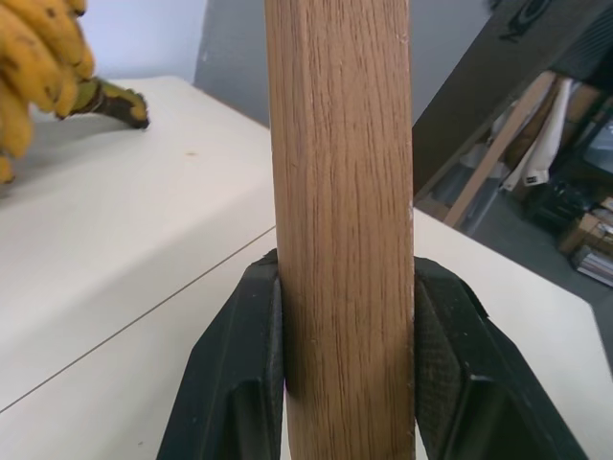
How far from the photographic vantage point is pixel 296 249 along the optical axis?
7.9cm

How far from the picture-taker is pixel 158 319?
0.294 meters

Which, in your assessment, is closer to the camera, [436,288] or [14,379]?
[436,288]

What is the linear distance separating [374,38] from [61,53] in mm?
342

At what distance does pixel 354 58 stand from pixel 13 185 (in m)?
0.419

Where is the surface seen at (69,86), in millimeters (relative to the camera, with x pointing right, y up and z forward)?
(-223, 136, 345)

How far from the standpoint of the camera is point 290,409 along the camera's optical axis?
8.7cm

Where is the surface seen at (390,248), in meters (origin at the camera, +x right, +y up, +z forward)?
(0.017, -0.003, 0.076)

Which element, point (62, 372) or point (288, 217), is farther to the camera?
point (62, 372)

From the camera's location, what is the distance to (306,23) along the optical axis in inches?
3.07

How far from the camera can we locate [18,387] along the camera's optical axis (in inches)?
8.83

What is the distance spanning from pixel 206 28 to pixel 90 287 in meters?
0.693

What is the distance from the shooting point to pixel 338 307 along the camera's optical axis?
0.075 meters

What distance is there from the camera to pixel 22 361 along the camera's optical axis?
0.237 m

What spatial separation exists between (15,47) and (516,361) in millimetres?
387

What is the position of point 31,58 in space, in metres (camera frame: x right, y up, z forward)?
(-0.224, 0.140, 0.297)

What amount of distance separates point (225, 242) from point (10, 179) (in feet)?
0.656

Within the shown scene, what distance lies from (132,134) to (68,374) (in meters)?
0.372

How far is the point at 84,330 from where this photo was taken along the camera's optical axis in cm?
26.8

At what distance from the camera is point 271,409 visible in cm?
6.3

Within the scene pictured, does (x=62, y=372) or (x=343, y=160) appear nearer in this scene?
(x=343, y=160)
